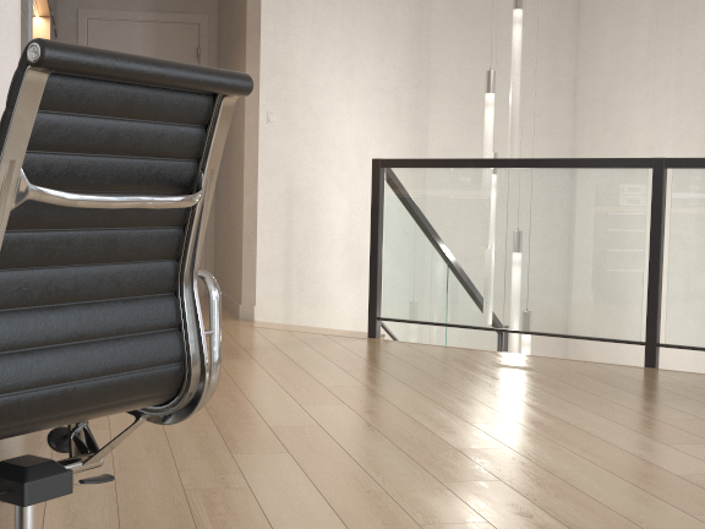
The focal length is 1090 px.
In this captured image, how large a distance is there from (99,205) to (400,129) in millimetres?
6806

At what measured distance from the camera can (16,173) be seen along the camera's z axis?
1.43 m

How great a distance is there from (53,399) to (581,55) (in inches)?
306

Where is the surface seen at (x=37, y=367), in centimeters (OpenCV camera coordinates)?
(-46, 15, 155)

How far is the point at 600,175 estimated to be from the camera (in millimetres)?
5424

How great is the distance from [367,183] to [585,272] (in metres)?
2.66

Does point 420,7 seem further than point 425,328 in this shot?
Yes

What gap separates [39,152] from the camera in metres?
1.48

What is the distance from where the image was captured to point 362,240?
784 cm

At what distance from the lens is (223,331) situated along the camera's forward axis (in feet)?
20.4

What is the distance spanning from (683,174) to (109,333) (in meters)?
4.06

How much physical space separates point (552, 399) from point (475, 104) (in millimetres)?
4657

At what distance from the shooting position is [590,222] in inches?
215

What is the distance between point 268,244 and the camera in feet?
22.4

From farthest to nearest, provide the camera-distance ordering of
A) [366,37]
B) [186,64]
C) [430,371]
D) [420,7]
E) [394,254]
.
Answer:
[420,7]
[366,37]
[394,254]
[430,371]
[186,64]

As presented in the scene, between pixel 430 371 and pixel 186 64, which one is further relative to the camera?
pixel 430 371

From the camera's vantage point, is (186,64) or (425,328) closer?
(186,64)

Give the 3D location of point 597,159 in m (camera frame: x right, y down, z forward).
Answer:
(1.19, -0.51, 5.41)

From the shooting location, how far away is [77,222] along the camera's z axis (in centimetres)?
158

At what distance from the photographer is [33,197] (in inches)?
57.1

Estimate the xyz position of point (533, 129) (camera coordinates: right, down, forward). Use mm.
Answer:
(1437, -1082, 8818)

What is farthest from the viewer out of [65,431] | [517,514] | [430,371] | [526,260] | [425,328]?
[425,328]

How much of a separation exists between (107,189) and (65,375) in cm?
29
